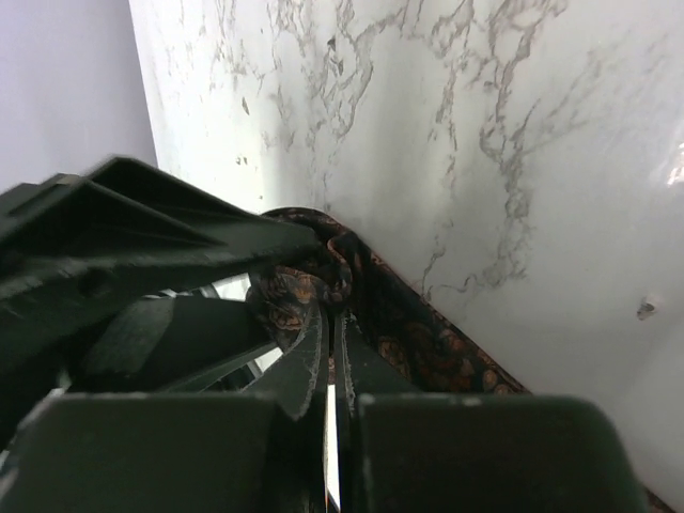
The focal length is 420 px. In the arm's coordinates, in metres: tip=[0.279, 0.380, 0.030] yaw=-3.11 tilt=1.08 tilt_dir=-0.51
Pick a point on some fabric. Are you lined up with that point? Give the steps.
Fabric: at (412, 336)
Going straight down, the gripper lands at: (366, 305)
Offset right in the image ≈ 0.025 m
Offset up in the image ≈ 0.000 m
Image right, in the arm's axes = (cos(yaw), sin(yaw)) = (cos(-3.11), sin(-3.11)) = (-1.000, -0.032)
Image up, in the arm's axes = (-sin(yaw), cos(yaw)) = (0.032, -1.000)
Move = offset right · image right + offset up · image up = 0.025 · (-1.000, -0.032) + 0.000 · (0.032, -1.000) = (-0.025, -0.001) m
Target = tip + move = (0.279, 0.380) + (-0.025, -0.001) = (0.254, 0.379) m
Distance to move = √((-0.025)² + (-0.001)²) = 0.025 m
Lined up (within 0.02 m)? 0.025 ≥ 0.02, so no
